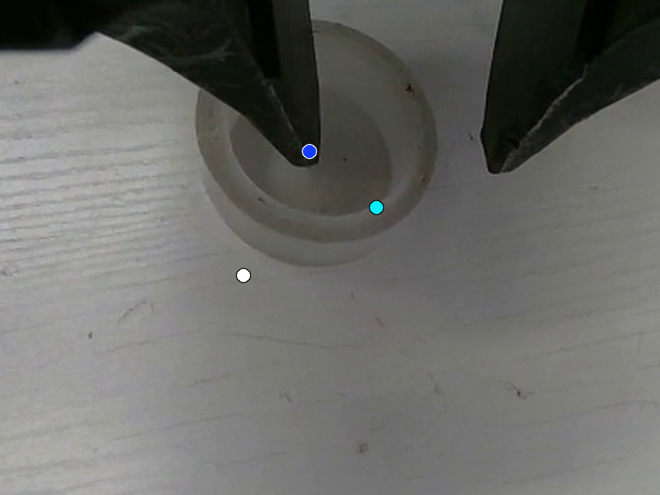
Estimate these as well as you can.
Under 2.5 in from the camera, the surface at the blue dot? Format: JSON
{"result": false}
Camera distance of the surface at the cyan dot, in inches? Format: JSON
{"result_in": 5.9}
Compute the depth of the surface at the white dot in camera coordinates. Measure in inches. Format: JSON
{"result_in": 5.7}
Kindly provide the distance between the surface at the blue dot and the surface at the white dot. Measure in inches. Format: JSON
{"result_in": 1.3}
